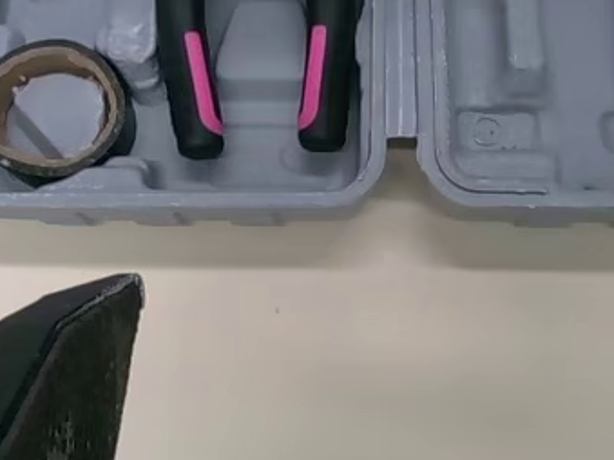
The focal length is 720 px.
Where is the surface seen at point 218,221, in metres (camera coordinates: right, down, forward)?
(-0.023, -0.002, 0.190)

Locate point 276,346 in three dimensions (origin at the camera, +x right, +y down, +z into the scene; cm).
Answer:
(-0.7, 2.9, 17.8)

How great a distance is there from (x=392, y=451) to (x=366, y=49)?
0.102m

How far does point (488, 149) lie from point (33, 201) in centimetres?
11.5

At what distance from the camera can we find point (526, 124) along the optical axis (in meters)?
0.184

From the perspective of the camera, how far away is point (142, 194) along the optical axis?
6.91 inches

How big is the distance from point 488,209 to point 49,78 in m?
0.122

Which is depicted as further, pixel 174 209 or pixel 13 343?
pixel 174 209

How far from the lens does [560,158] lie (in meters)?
0.180

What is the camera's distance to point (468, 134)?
182 mm

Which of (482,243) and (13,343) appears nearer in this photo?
(13,343)

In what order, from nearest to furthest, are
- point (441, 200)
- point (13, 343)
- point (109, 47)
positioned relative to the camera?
point (13, 343) < point (441, 200) < point (109, 47)

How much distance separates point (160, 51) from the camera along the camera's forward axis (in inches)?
7.40

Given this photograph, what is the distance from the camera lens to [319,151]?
0.595 feet

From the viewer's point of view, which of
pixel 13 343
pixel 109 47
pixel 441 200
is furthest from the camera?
pixel 109 47

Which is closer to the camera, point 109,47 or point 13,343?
point 13,343

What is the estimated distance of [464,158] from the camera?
0.177 metres

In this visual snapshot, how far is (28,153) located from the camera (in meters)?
0.192

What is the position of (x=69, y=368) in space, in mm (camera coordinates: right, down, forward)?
(-24, 14, 74)

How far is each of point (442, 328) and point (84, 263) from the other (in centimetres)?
9.5

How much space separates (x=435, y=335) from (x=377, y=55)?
7.3cm

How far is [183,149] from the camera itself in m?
0.181
